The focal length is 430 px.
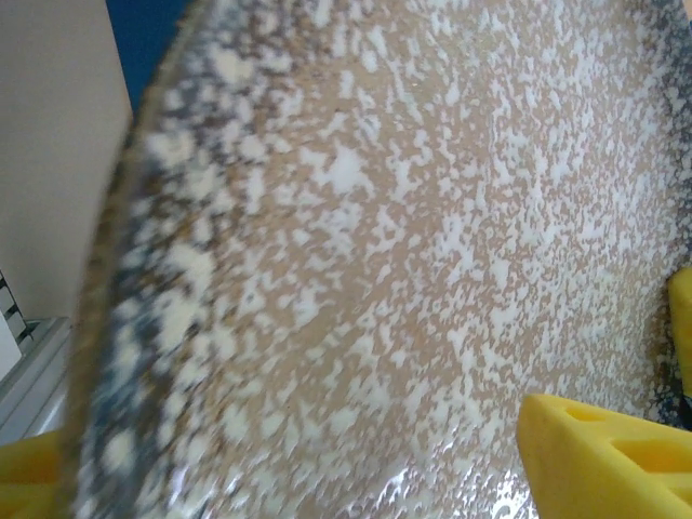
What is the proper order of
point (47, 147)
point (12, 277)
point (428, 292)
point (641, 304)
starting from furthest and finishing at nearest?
point (12, 277)
point (47, 147)
point (641, 304)
point (428, 292)

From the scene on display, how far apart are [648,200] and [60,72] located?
445 mm

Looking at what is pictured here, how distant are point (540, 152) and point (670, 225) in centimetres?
11.2

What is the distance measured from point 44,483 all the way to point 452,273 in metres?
0.100

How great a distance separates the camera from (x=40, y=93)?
372 mm

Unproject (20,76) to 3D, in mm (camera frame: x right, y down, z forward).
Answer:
(-282, -158, 364)

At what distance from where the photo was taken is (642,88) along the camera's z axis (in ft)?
0.566

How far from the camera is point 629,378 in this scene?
19.5cm

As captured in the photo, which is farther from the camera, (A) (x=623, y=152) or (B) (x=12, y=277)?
(B) (x=12, y=277)

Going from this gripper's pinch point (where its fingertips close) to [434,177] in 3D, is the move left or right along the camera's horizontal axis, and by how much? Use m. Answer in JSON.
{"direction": "right", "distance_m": 0.021}

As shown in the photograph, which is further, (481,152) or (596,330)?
(596,330)

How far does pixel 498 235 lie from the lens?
0.439 ft

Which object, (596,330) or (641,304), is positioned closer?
(596,330)

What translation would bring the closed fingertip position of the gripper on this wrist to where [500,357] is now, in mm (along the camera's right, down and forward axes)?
(48, -3, 44)

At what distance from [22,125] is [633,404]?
1.652ft

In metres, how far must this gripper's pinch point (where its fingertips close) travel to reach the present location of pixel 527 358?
0.081

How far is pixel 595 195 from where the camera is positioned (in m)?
0.168

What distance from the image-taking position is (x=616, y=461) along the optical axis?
0.063 metres

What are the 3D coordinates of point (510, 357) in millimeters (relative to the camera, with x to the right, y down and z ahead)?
(55, 33, 141)

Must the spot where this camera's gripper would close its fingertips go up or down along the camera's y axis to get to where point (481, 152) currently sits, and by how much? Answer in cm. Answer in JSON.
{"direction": "up", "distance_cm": 6.5}

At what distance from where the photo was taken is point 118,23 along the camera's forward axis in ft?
1.164

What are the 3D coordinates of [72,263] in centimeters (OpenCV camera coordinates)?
(-29.3, 0.5, 45.2)

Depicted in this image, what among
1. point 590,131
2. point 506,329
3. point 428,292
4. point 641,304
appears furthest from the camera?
point 641,304

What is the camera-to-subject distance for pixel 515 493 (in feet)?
0.464

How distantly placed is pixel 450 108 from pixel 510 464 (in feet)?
0.379

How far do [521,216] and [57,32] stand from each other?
0.407 meters

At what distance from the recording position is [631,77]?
6.59 inches
